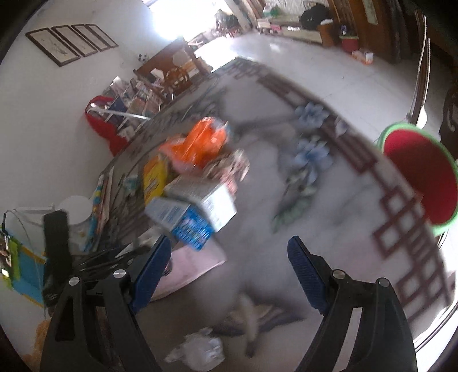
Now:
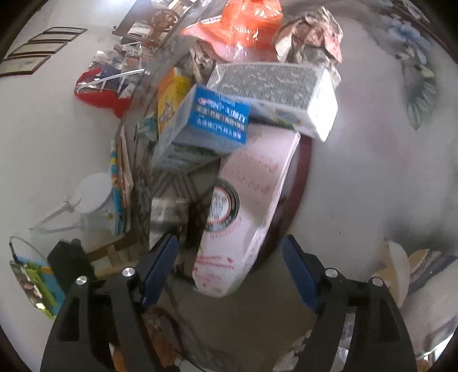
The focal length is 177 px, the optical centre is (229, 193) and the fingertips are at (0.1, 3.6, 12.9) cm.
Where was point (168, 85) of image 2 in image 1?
[153, 165]
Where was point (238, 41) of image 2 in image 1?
[189, 160]
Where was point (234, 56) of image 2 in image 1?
[185, 169]
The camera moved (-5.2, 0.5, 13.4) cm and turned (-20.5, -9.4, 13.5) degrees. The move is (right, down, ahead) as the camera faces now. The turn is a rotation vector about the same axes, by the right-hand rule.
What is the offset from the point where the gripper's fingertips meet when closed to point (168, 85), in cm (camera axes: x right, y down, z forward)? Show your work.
Same point in image 1: (153, 165)
Lens distortion: too large to triangulate
Depth by eye ≈ 23.1 cm
Right of the camera ≈ -9.7 cm
Down from the camera ≈ -17.1 cm
From the fingertips = (right, down, depth) − fingertips = (-9.7, -17.1, 23.1) − (0.1, 3.6, 12.9) = (-9.8, -20.7, 10.2) cm
Would closing now pinch that exact spot? no
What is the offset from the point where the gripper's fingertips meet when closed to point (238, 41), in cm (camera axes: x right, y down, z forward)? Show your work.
Same point in image 1: (189, 160)
Lens distortion: too large to triangulate
Depth by eye ≈ 12.6 cm
Right of the camera ≈ 0.9 cm
Down from the camera ≈ -15.0 cm
From the fingertips = (right, down, depth) − fingertips = (0.9, -15.0, 12.6) − (0.1, 3.6, 12.9) = (0.8, -18.6, -0.3) cm
Would closing now pinch that exact spot? no
